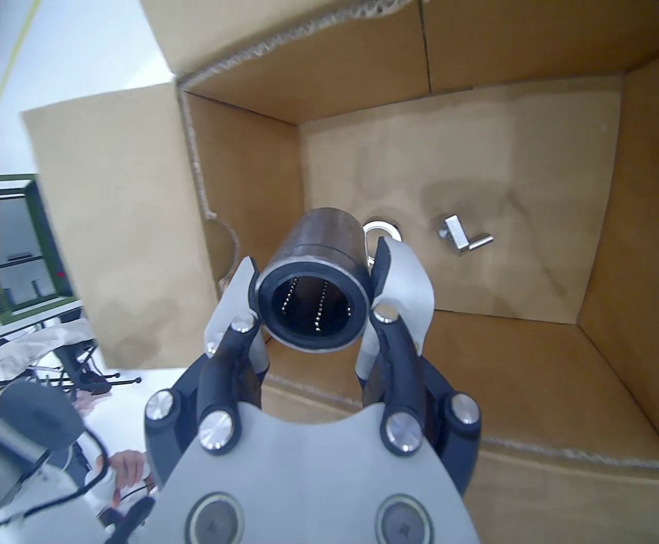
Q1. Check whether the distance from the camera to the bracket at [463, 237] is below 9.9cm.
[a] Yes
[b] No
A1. [b] No

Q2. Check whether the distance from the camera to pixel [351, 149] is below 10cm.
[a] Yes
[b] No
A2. [b] No

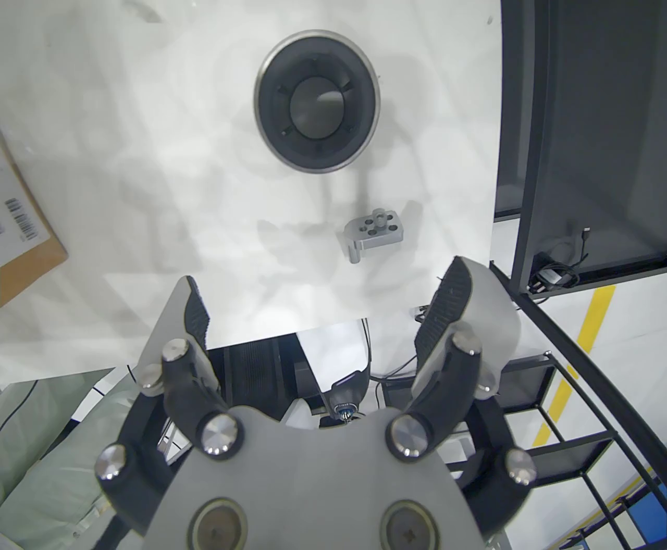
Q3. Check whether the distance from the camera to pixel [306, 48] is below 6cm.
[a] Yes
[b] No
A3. [b] No

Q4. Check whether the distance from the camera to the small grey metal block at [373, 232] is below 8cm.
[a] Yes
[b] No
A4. [b] No

